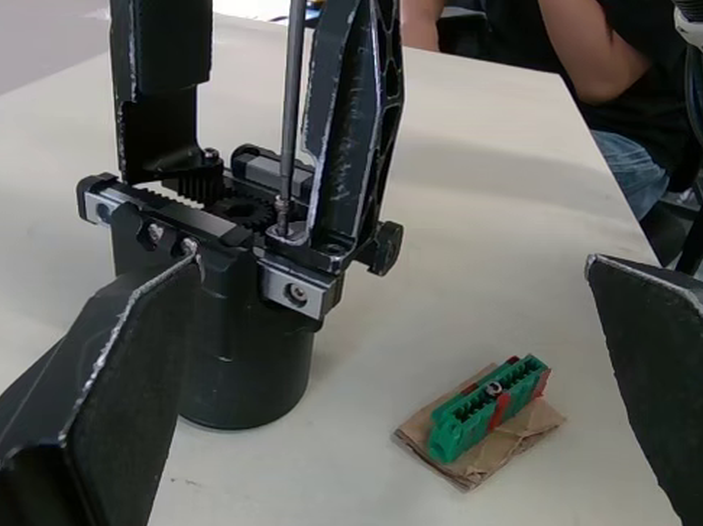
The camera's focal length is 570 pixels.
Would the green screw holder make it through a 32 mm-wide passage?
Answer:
Yes
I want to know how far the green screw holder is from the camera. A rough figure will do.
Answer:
The estimated depth of the green screw holder from the camera is 170 mm.
